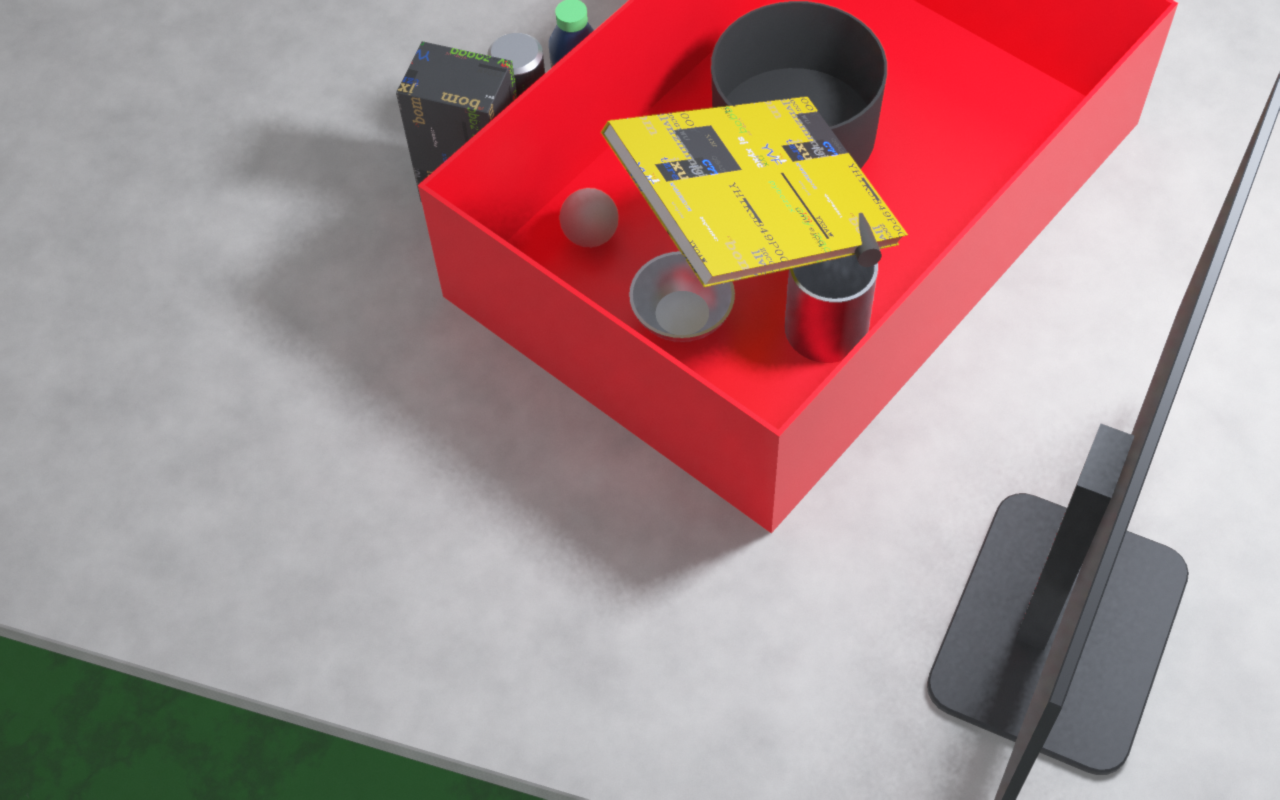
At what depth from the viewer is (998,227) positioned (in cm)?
150.9

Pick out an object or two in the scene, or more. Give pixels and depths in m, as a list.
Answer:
- monitor (1138, 593): 1.433 m
- bowl (678, 300): 1.608 m

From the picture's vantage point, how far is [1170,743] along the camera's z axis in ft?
4.510

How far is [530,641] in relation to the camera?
4.718 ft

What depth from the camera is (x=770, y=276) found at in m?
1.624

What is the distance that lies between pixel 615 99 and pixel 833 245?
0.323 m

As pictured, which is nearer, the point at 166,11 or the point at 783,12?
the point at 783,12

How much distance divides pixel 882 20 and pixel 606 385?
0.562 m

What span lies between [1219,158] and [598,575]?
0.760 metres

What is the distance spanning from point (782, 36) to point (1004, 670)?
2.253ft

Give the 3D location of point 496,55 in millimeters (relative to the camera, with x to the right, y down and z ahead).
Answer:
(-136, -327, 1607)

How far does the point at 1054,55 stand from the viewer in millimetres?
1719

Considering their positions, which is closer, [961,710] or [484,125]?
[961,710]

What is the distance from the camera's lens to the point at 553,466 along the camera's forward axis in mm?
1526

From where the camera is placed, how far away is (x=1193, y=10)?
1.790m

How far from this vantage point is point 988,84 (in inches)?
68.56

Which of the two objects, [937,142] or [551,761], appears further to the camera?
[937,142]

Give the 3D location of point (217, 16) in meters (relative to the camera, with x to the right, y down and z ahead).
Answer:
(-0.456, -0.414, 1.828)
